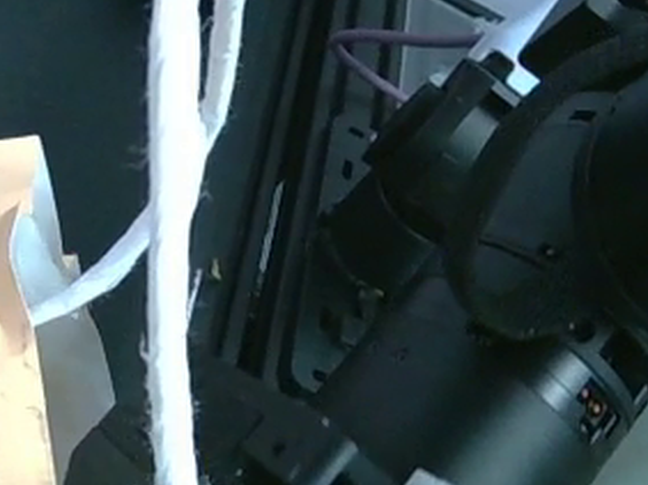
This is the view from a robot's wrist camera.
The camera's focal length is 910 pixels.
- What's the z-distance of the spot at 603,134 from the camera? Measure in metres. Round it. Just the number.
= 0.19
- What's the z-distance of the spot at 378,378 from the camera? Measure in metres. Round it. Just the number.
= 0.20
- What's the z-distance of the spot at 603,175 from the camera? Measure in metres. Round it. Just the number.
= 0.19
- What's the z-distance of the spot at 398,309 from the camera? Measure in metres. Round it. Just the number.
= 0.21
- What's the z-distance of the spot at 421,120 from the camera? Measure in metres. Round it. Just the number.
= 0.41
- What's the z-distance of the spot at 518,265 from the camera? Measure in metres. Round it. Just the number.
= 0.20
